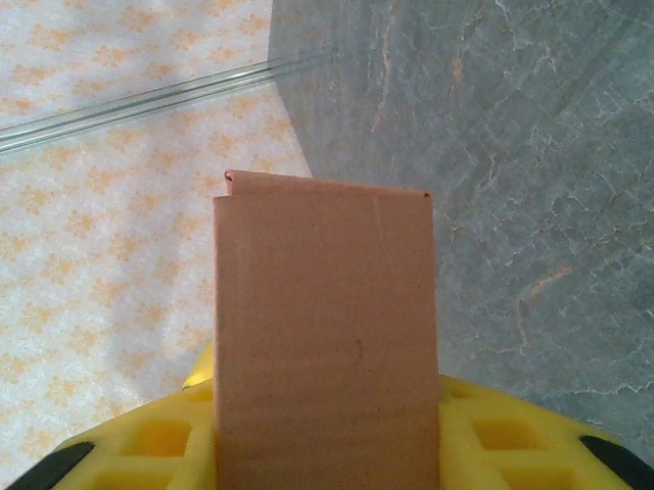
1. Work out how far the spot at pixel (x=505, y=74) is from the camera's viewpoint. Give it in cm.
It's 26.4 centimetres away.
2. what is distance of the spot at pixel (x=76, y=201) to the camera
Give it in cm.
77.0 centimetres or so.
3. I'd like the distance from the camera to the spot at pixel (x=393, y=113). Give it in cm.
It's about 42.5 centimetres away.
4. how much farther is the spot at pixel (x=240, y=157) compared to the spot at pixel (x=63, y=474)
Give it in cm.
78.9 centimetres more distance.
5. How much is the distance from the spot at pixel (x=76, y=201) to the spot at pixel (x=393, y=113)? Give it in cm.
Around 66.2 centimetres, point to point.
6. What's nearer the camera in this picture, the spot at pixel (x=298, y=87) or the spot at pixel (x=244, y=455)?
The spot at pixel (x=244, y=455), I think.
